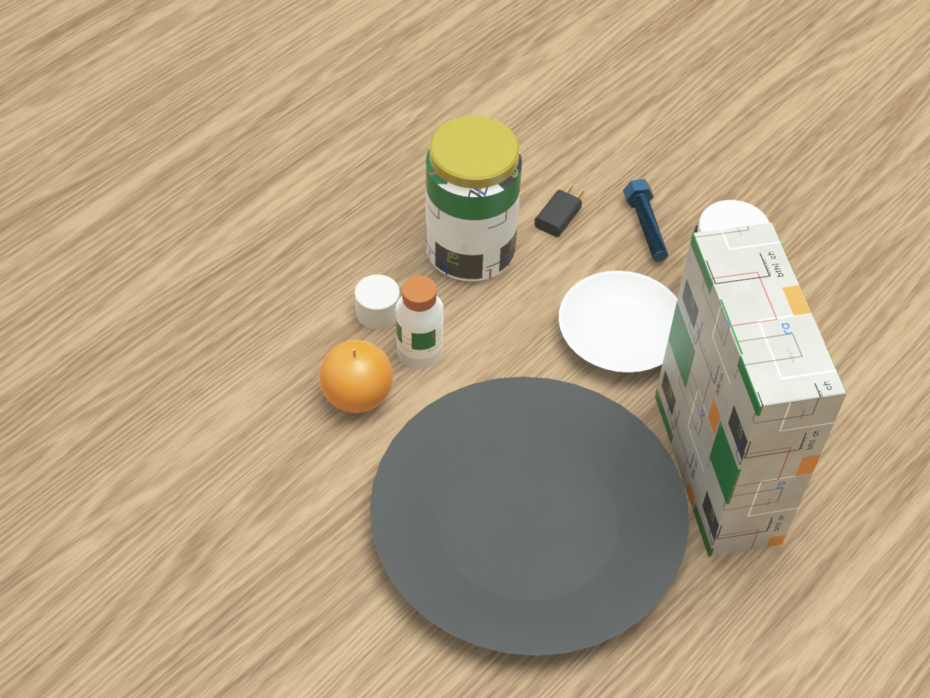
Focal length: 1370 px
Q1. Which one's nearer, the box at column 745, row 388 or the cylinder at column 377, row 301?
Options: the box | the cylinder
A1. the box

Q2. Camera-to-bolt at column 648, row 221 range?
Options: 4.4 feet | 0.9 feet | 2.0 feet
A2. 4.4 feet

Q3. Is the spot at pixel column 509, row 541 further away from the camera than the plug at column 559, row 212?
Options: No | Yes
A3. No

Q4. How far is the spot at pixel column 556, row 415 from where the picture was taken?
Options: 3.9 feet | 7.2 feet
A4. 3.9 feet

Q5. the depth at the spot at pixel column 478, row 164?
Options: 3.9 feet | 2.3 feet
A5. 3.9 feet

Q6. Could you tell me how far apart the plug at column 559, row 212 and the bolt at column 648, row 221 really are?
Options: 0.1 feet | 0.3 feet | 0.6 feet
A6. 0.3 feet

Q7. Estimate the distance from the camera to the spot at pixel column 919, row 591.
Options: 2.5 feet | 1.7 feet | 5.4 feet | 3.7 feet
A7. 3.7 feet

